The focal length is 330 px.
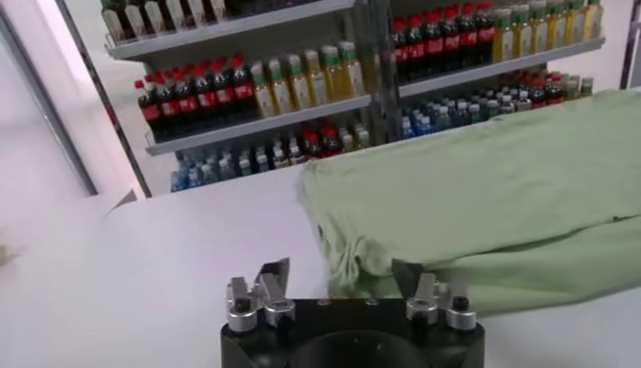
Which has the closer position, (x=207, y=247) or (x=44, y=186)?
(x=207, y=247)

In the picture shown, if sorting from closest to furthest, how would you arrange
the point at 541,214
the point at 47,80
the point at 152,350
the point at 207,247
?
the point at 152,350 → the point at 541,214 → the point at 207,247 → the point at 47,80

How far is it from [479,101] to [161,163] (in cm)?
156.5

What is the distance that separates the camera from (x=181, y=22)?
1174 mm

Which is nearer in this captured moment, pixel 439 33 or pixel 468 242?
pixel 468 242

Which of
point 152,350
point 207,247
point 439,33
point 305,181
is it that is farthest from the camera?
point 439,33

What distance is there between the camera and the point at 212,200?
47.1 centimetres

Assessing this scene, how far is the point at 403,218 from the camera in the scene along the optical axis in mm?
341

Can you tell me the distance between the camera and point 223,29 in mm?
1169

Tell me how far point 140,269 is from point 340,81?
3.669 ft

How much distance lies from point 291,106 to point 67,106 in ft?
4.755

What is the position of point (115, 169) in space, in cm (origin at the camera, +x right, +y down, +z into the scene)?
(-126.8, -12.3, 202.9)

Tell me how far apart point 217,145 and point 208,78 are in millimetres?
375

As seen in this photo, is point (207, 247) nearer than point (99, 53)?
Yes

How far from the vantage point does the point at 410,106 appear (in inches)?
61.66

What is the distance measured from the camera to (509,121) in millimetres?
506

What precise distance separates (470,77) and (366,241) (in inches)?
49.56

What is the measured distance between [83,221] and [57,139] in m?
1.754

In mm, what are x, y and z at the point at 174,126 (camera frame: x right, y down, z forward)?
(-573, -247, 1291)

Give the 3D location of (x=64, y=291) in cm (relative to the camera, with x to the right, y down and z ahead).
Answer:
(-26.5, 10.6, 33.9)

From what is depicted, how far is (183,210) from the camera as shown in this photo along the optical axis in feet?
1.503

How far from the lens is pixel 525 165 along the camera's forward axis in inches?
15.19

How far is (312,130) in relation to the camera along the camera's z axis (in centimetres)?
145.9
